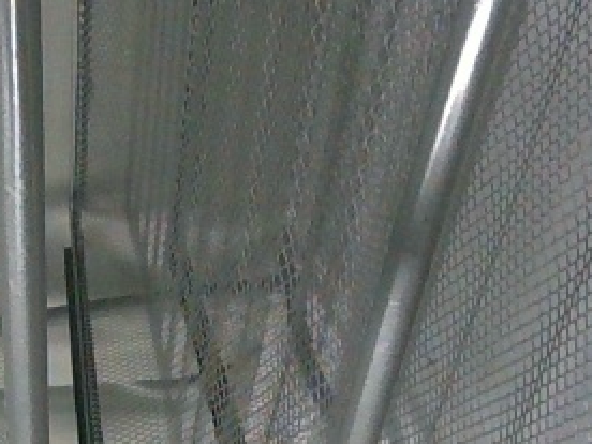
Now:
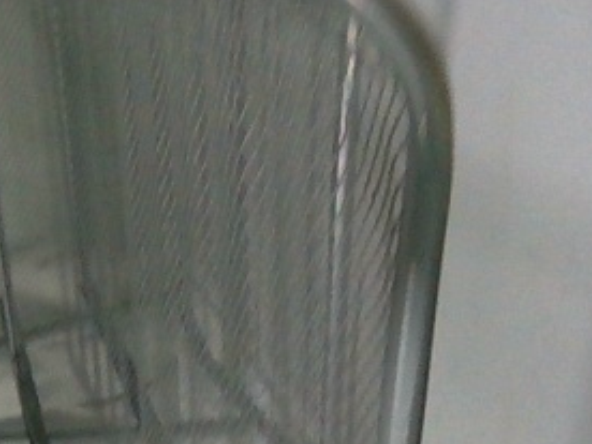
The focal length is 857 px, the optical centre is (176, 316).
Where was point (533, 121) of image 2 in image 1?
out of view
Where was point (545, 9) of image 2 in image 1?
out of view
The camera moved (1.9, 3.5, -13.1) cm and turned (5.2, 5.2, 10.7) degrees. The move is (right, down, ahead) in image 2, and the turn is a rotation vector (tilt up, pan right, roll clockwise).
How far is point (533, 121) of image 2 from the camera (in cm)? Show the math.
Match in image 1: out of view, so can't triangulate
Estimated depth ≈ 24.0 cm
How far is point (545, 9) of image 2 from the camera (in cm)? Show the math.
Match in image 1: out of view, so can't triangulate
Estimated depth ≈ 22.8 cm
